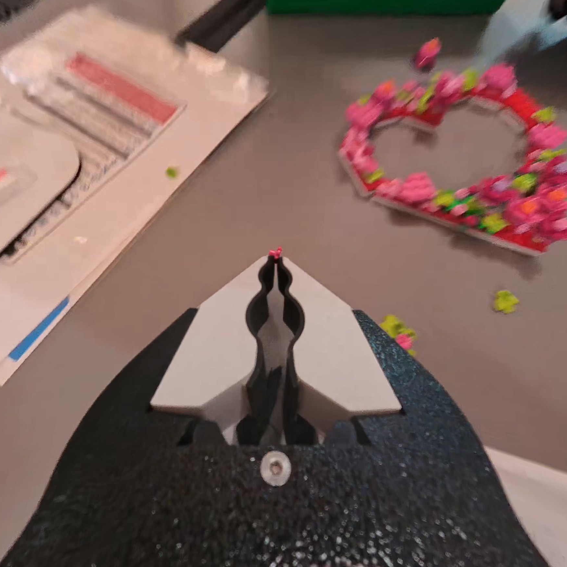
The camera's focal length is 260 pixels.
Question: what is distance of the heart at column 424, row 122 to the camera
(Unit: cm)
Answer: It's about 23.9 cm away.

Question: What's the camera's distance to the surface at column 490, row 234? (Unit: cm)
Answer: 20.1 cm or so.

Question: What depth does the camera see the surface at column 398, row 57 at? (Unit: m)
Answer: Close to 0.276 m.

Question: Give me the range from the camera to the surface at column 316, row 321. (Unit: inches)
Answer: The depth is 3.6 in.

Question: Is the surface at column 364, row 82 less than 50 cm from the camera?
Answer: Yes

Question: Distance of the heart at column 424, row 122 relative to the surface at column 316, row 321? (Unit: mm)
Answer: Straight line: 243 mm.

